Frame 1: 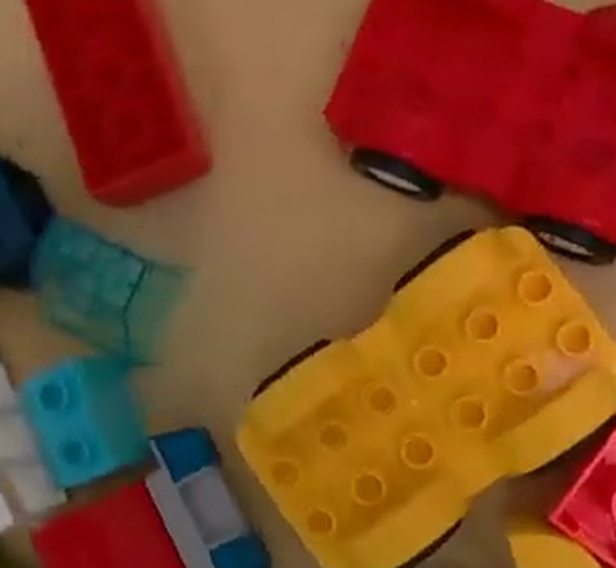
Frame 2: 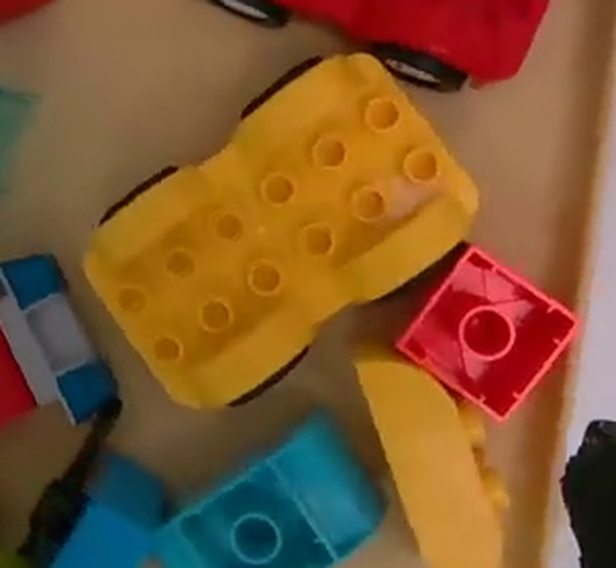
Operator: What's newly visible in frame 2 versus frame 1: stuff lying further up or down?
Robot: down
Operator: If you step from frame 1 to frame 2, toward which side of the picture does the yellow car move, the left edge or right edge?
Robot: left edge
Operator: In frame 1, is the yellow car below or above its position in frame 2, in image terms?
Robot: below
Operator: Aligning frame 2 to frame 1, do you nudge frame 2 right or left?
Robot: right
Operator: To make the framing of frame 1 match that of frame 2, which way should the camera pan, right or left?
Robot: right
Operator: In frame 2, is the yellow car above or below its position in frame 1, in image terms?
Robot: above
